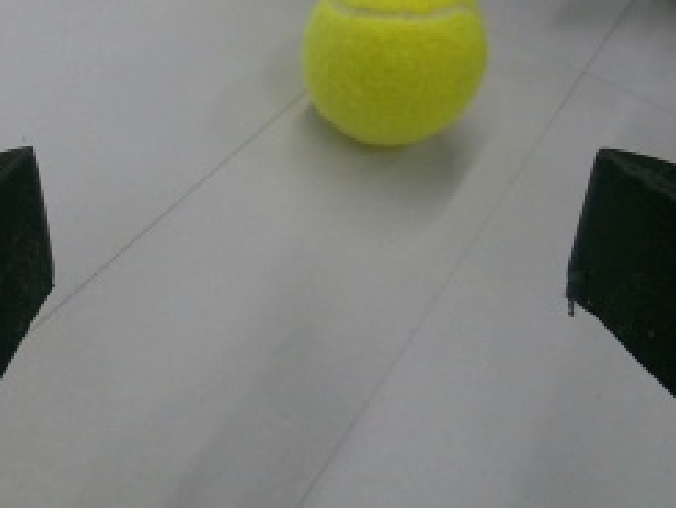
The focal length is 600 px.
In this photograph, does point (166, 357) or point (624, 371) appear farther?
point (624, 371)

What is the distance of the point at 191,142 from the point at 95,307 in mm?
79

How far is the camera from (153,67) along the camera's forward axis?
0.814 feet

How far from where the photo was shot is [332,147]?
237mm

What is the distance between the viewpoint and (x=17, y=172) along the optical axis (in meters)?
0.081

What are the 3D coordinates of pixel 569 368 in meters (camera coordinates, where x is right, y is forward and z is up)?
(0.071, 0.197, -0.035)

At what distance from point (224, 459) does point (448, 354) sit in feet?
0.247

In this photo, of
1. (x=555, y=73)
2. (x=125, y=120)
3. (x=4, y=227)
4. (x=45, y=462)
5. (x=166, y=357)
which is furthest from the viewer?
(x=555, y=73)

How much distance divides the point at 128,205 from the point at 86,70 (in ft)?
0.255

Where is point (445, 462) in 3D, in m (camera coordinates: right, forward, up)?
(0.029, 0.171, -0.057)

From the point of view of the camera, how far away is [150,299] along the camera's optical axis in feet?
0.601

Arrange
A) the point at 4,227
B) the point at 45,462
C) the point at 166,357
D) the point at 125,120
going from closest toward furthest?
the point at 4,227
the point at 45,462
the point at 166,357
the point at 125,120

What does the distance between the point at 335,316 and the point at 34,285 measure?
116 mm

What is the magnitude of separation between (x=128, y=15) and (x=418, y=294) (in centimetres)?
18.7

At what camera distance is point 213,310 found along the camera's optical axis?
18.5cm

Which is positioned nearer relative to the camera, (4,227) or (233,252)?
(4,227)

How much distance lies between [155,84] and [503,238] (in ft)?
0.498

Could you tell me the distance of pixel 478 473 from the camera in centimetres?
17.1

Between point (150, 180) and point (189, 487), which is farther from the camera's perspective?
point (150, 180)

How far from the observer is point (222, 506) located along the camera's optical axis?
0.153 metres

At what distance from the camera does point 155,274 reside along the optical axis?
0.189m

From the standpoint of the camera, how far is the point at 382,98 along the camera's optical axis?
0.663 feet

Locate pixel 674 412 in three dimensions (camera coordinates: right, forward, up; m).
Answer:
(0.101, 0.194, -0.048)
